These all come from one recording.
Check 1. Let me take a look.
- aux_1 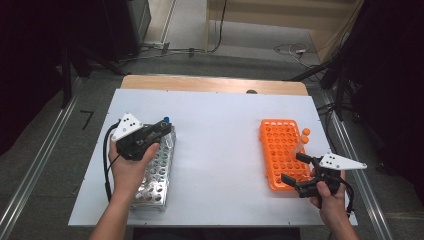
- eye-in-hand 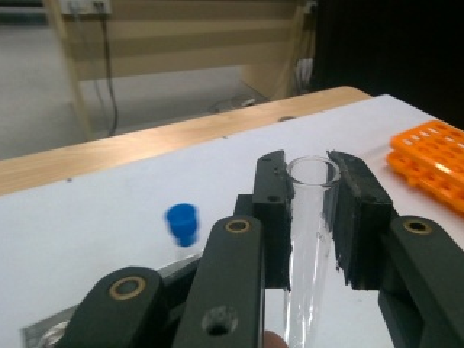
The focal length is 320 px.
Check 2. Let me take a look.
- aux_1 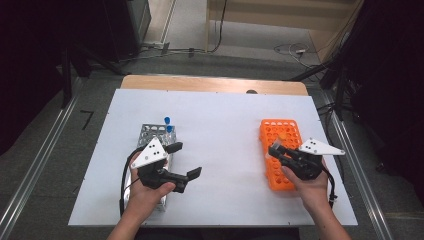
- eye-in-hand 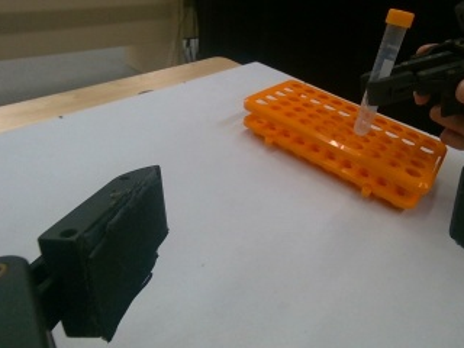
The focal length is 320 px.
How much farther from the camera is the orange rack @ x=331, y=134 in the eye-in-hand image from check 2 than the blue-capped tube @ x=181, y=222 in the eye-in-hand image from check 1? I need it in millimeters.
213 millimetres
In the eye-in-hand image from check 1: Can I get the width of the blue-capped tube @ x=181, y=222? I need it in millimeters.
14 millimetres
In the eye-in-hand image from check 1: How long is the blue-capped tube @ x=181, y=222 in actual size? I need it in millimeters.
22 millimetres
